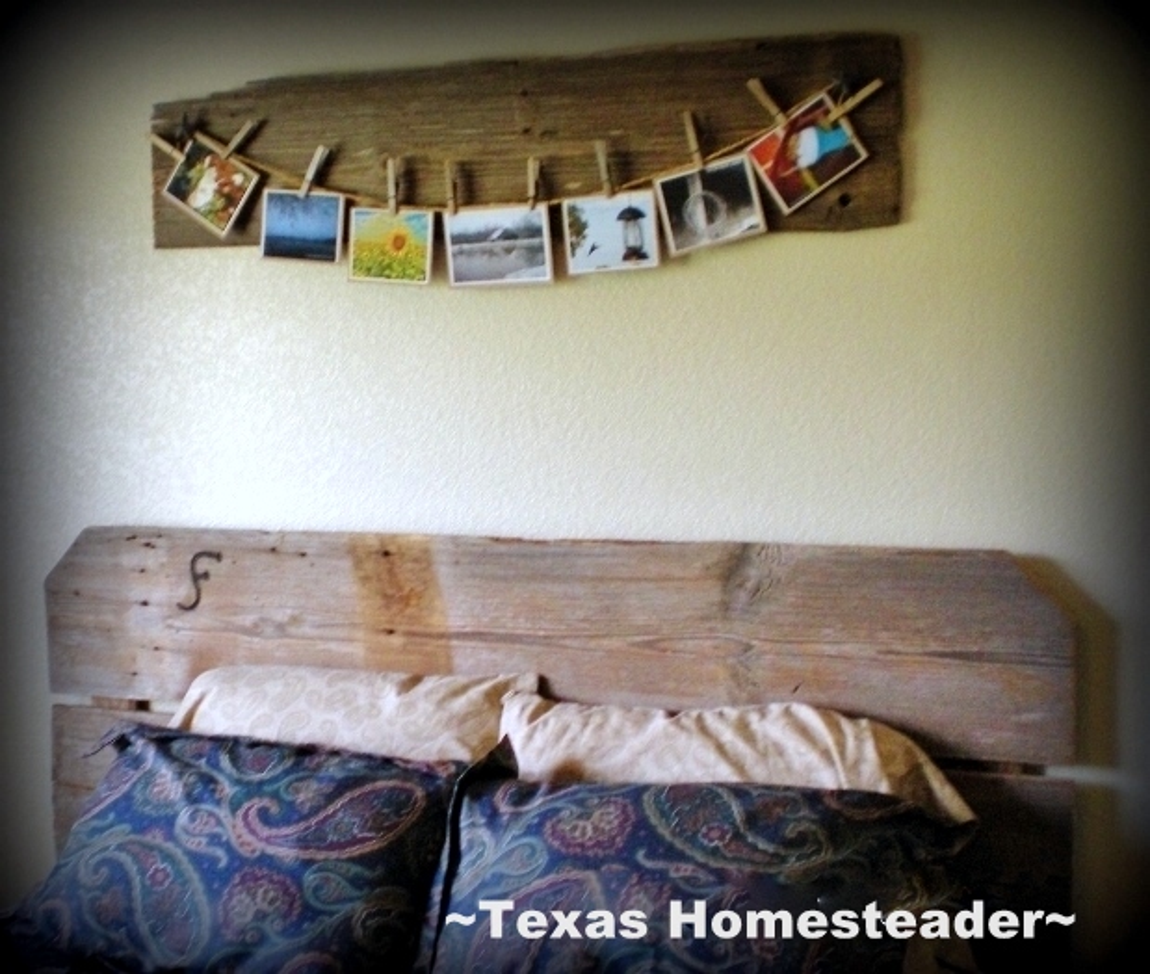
Operator: Do you know how wide the photograph of lantern at x=612, y=233 is? Measure in metres.
Robot: Roughly 0.14 m.
Operator: how far away is the photograph of flowers at x=210, y=186 from the camera in this shot
Measure in metres.
Robot: Roughly 2.40 m from the viewpoint.
Operator: How much is the width of the photograph of flowers at x=210, y=186? Measure in metres.
Robot: 0.13 m, roughly.
